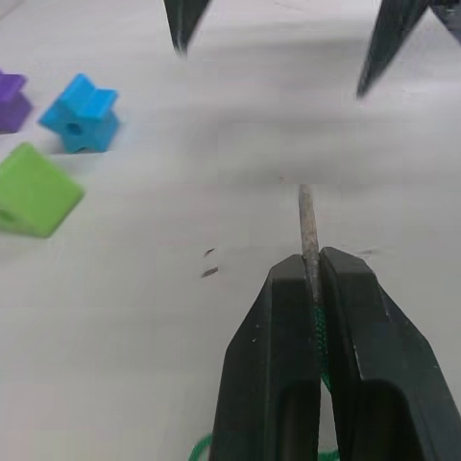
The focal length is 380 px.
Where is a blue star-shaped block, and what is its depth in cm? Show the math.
Position in the image: (82, 115)
Edge pixels: (64, 144), (110, 89)
Span in the image = sqrt((110 - 64)^2 + (144 - 89)^2) = 72 px
True span: about 3.8 cm
Distance from the camera = focal length * true span / span in the image = 380 * 3.8 / 72 = 20.1 cm
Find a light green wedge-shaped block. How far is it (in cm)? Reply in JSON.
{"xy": [28, 196], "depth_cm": 16.0}
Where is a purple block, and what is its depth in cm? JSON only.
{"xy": [1, 108], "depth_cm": 21.2}
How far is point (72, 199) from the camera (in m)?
0.175
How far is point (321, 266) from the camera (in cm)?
9.2
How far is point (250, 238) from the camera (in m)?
0.157
